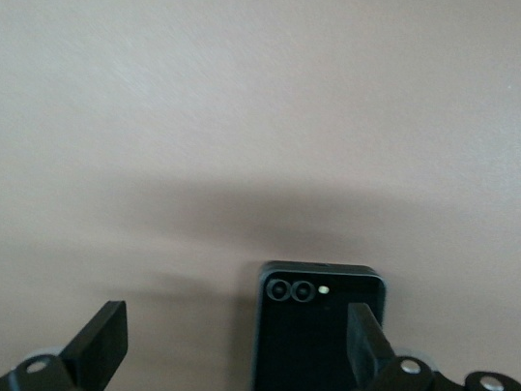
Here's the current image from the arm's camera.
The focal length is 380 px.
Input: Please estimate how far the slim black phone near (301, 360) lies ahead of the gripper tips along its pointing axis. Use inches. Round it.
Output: 1 in.
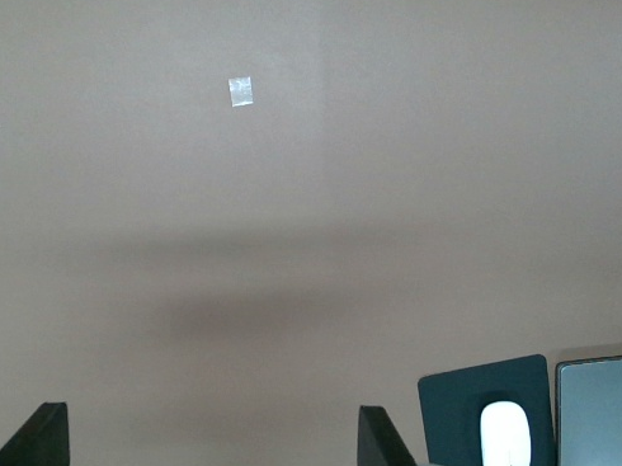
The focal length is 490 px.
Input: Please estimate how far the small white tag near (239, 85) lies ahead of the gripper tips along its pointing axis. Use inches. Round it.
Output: 16 in.
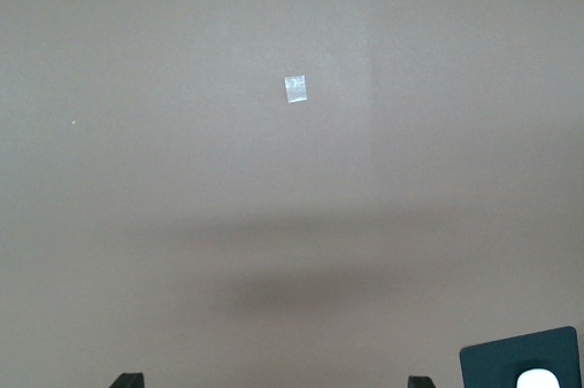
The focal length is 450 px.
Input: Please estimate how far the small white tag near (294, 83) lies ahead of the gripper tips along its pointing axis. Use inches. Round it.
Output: 16 in.
